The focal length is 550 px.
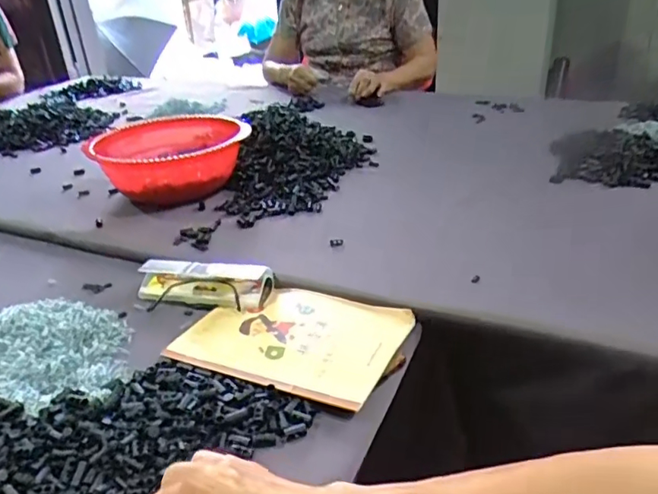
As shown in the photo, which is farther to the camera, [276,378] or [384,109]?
[384,109]

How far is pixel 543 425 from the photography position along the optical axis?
0.520 meters

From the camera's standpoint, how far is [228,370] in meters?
0.507

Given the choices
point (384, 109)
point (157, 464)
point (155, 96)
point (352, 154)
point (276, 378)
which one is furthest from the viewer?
point (155, 96)

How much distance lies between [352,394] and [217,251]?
31.0 centimetres

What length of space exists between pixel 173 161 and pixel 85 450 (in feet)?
1.419

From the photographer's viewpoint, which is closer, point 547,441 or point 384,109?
point 547,441

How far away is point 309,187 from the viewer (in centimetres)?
83.6

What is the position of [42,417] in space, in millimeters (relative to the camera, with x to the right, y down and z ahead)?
(-238, 142, 457)

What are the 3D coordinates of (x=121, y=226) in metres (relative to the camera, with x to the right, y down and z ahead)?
(-0.300, -0.030, 0.798)

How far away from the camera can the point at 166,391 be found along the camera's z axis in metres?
0.483

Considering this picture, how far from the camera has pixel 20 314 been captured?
58.4 centimetres

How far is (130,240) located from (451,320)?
44.9 cm

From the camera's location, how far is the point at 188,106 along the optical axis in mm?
1350

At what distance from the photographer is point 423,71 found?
1.553 m

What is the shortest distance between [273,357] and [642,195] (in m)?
0.631

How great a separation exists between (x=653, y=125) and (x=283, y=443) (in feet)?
3.214

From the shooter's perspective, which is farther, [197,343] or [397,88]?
[397,88]

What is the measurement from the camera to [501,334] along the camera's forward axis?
530 millimetres

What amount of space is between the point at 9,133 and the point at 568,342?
121.8 centimetres

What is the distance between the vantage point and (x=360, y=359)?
0.504 metres

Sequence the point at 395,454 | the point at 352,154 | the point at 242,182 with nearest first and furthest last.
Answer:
the point at 395,454 < the point at 242,182 < the point at 352,154

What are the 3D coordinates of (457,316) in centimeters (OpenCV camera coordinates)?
(12.6, 6.8, 54.0)
